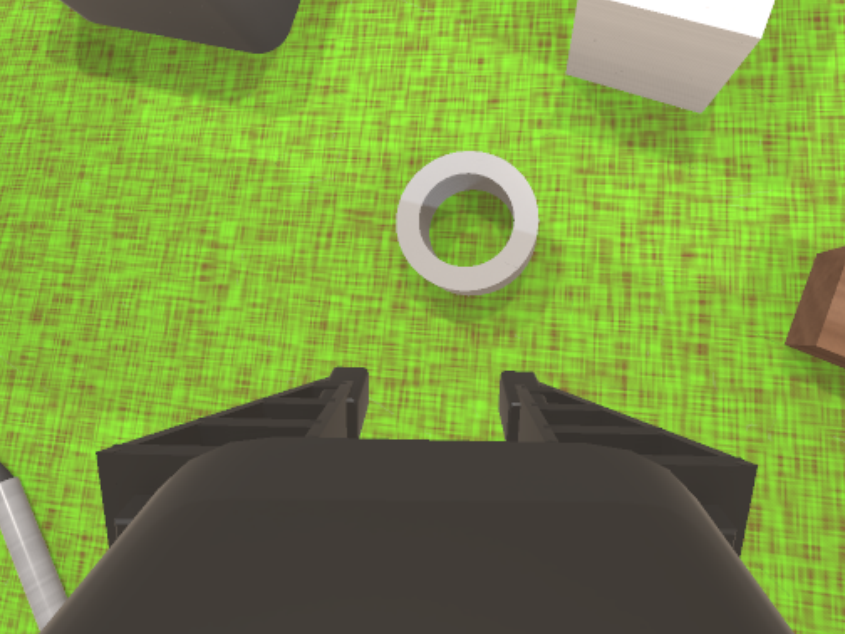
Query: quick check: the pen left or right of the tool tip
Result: Left
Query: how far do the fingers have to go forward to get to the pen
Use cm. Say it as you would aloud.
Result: Four centimetres
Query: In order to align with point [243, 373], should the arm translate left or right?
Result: Left
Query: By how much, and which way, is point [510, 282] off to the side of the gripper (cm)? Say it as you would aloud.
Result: Three centimetres to the right
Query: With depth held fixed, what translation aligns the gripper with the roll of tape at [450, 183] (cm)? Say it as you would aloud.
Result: One centimetre to the right, five centimetres up
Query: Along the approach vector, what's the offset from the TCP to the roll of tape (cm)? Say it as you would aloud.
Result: Six centimetres
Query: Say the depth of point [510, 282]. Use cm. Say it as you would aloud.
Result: Seventeen centimetres
